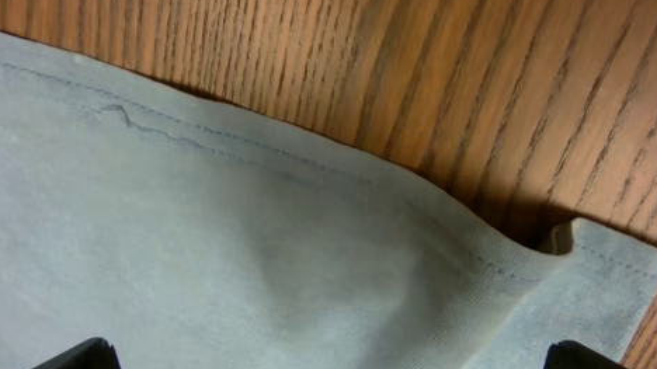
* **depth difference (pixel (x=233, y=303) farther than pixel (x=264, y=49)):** 3.0 centimeters.
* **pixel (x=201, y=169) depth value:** 15.1 centimeters.
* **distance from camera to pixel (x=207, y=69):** 14.1 centimeters.
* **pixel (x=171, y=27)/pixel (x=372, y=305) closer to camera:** Pixel (x=171, y=27).
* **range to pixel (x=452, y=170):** 14.1 centimeters.
